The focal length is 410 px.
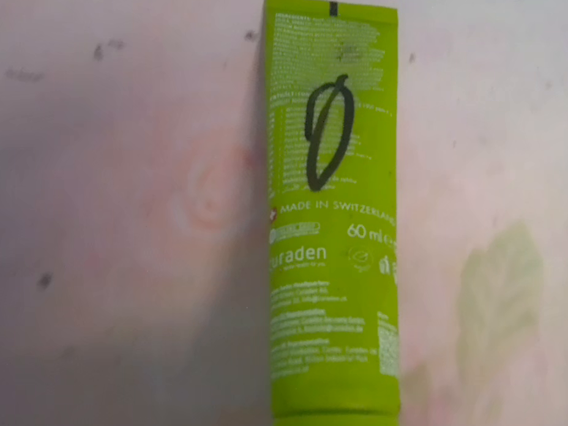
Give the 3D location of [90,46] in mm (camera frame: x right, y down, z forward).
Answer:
(-59, -48, 141)

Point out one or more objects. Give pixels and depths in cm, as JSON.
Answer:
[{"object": "lime-green plastic toothpaste tube", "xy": [332, 239], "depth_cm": 9.7}]

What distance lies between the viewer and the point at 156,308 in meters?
0.121

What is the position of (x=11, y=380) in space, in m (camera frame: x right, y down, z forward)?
(-0.070, 0.042, 0.116)

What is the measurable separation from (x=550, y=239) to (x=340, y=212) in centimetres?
8.1

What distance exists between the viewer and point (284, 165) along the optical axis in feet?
0.359

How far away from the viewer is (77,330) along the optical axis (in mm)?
119

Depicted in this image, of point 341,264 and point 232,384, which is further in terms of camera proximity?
point 232,384

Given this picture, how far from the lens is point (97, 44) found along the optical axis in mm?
141

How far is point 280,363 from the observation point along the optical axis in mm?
88

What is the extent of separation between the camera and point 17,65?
0.139 meters

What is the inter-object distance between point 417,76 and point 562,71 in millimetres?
56

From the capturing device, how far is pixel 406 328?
12.0cm

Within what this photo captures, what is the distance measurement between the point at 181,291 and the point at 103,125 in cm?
5.3

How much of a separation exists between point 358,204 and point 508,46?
95 millimetres

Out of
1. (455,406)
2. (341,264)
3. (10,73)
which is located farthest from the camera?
(10,73)

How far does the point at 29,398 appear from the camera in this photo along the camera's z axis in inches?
4.51

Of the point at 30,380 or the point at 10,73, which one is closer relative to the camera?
the point at 30,380
